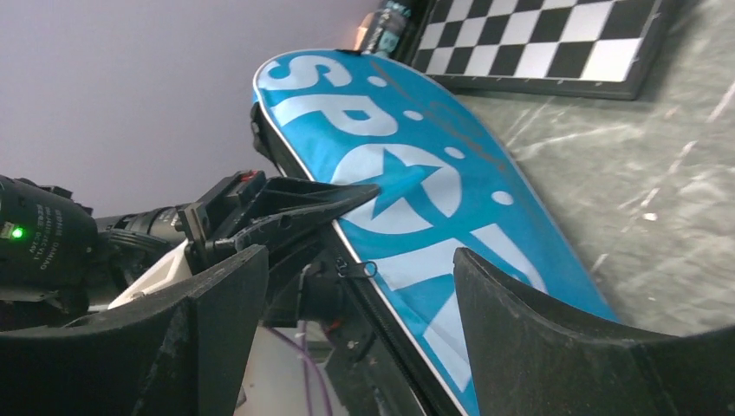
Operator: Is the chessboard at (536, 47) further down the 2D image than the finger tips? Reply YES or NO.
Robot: NO
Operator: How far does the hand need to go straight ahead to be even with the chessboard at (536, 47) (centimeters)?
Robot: 27.9
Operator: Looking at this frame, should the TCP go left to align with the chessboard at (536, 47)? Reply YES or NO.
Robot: NO
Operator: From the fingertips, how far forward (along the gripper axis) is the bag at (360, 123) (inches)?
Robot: 7.3
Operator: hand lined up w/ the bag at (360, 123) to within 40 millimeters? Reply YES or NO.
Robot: NO
